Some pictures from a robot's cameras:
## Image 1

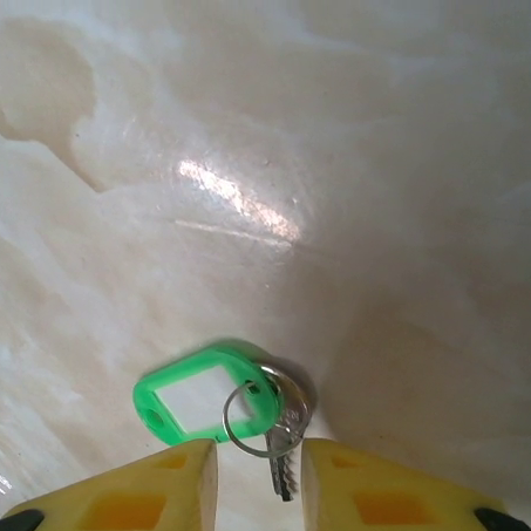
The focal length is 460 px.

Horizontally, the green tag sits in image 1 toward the left.
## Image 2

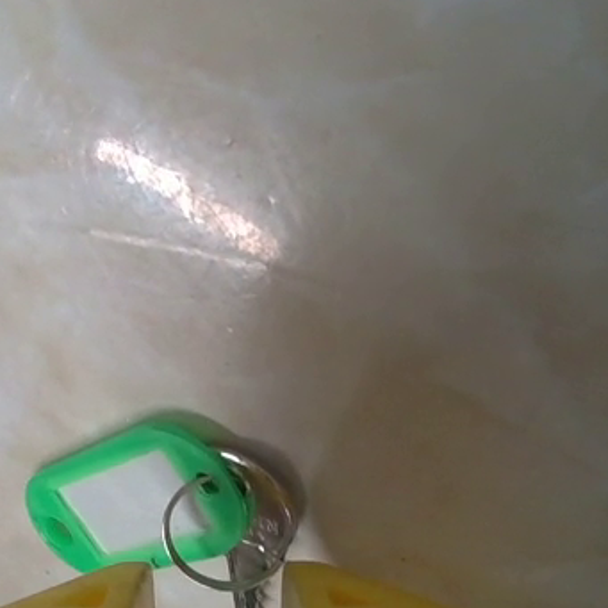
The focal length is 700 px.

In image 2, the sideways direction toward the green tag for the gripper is left.
